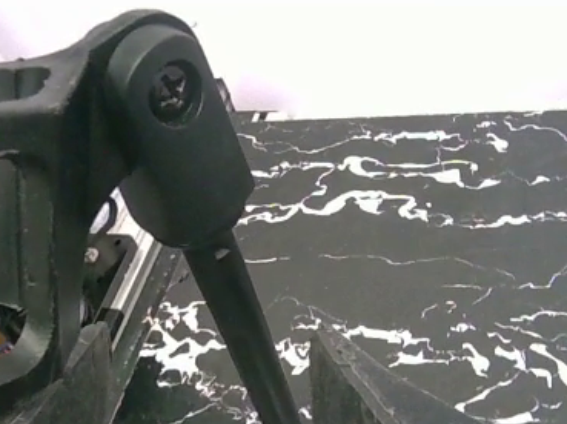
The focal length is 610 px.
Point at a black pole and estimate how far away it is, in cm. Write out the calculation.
Location: (252, 360)
Opposite edges: (235, 365), (274, 349)
Span in pixels = sqrt((274 - 235)**2 + (365 - 349)**2) = 42 px
Physical span ~ 1.1 cm
Depth = focal length * physical span / span in pixels = 610 * 1.1 / 42 = 16.0 cm
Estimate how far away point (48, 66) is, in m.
0.096
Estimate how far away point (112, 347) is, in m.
0.458
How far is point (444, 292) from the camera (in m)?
0.396
